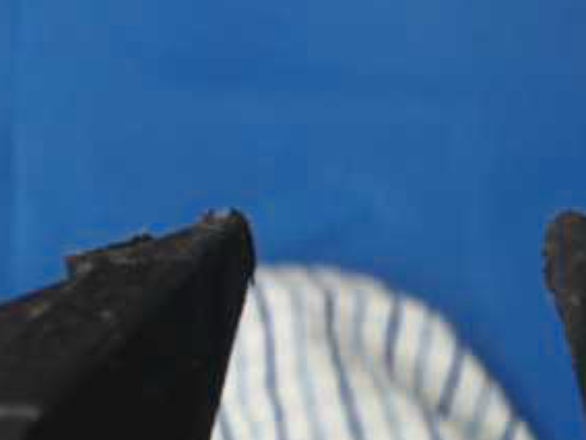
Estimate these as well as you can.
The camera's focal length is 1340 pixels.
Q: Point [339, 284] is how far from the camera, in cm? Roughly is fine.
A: That's 48 cm.
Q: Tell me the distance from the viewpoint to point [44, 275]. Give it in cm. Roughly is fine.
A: 48 cm.
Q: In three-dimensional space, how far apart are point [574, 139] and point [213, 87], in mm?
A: It comes to 144 mm.
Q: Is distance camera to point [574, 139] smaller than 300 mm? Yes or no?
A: no
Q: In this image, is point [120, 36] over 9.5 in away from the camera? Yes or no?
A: yes
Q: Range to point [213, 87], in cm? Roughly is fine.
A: 53 cm, roughly.
